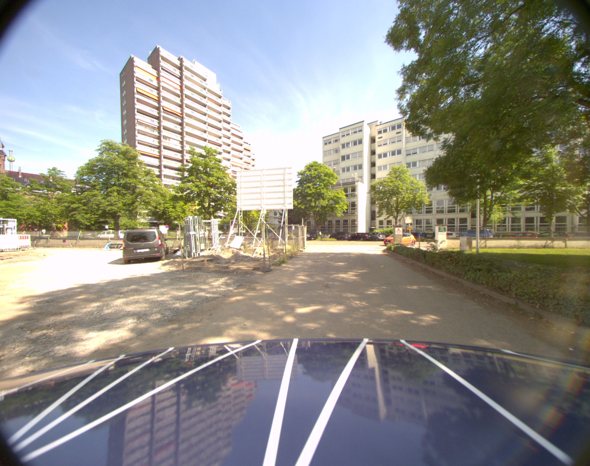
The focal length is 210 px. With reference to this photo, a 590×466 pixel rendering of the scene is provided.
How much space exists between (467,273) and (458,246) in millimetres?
11973

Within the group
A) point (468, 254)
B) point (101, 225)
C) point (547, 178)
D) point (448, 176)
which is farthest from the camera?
point (101, 225)

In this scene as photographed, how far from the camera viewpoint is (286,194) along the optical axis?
1721cm

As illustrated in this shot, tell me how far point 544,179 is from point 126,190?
141 ft

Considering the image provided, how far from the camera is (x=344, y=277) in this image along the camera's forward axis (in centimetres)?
755

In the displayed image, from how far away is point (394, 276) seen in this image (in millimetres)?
7386

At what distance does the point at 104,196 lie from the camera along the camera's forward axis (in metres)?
24.1

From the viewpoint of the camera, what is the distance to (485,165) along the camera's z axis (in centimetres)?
453

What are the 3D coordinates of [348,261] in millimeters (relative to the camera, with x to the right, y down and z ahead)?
(2887, 1426, 11487)

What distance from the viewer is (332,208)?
36892 mm

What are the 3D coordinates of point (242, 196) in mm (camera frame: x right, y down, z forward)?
(-4629, -3347, 17988)

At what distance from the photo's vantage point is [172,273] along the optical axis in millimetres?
8900

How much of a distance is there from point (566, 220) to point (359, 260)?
4858 cm

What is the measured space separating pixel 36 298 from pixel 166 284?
10.0ft

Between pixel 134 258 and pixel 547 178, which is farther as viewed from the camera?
pixel 547 178

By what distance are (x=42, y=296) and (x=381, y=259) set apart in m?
13.5

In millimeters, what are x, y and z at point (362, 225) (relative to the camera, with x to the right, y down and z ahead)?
(14003, -2103, 44009)

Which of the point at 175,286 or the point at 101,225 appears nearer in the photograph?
the point at 175,286

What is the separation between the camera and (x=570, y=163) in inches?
342

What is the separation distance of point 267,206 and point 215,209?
848 cm

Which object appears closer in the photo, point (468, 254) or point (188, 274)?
point (188, 274)

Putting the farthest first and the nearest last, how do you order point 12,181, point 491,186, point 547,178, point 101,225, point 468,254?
point 101,225 → point 12,181 → point 547,178 → point 468,254 → point 491,186

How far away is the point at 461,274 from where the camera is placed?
5784mm
